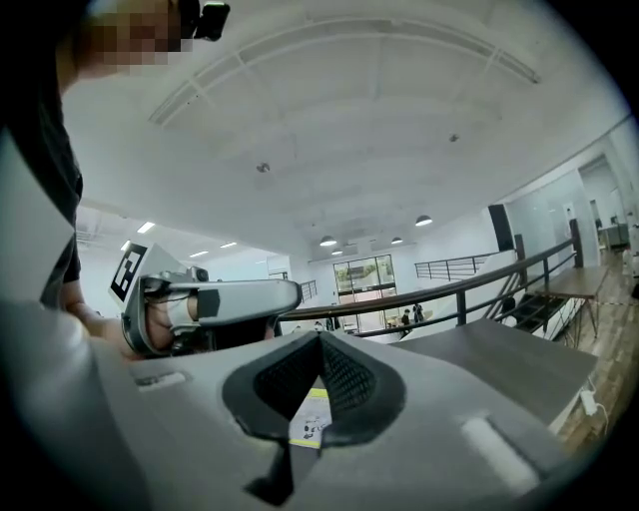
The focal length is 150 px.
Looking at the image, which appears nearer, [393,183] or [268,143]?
[268,143]

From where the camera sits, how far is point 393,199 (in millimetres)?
4545

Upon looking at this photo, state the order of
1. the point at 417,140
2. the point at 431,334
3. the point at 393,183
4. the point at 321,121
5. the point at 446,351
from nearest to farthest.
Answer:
the point at 446,351 → the point at 431,334 → the point at 321,121 → the point at 417,140 → the point at 393,183

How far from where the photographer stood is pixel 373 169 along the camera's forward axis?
3.214m

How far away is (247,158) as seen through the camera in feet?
7.753

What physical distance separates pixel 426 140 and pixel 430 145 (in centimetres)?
21.5

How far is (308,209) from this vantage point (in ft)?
15.362

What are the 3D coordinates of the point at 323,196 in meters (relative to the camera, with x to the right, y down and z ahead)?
(0.089, -1.661, 4.105)

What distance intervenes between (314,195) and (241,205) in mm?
1965

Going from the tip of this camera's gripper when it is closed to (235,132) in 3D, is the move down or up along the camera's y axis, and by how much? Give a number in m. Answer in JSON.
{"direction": "up", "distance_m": 1.973}

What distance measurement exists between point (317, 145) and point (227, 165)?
5.772ft

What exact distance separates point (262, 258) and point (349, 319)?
5405 millimetres

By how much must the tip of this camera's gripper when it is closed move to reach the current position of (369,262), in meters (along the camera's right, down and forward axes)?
(2.449, 0.376, 7.155)

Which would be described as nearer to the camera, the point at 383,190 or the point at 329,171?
the point at 329,171

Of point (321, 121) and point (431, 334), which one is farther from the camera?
point (321, 121)

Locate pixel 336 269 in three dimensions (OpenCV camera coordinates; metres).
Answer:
(0.799, 0.774, 7.379)

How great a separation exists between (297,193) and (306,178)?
0.606 metres

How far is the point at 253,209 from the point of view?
10.793 ft

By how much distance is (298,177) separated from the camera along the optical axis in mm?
3210

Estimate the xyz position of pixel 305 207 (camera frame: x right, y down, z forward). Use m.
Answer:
(-0.492, -1.472, 4.527)

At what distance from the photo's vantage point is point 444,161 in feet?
9.174

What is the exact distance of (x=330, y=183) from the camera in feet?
11.801

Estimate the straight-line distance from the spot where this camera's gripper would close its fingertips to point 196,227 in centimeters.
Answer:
276.5

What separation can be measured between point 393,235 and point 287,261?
16.222 ft

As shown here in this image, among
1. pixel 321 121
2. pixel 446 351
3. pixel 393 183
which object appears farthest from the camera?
pixel 393 183

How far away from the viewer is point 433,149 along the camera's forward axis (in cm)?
248.0

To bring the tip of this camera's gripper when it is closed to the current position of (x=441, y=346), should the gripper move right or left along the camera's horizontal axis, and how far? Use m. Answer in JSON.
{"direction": "right", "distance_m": 0.652}
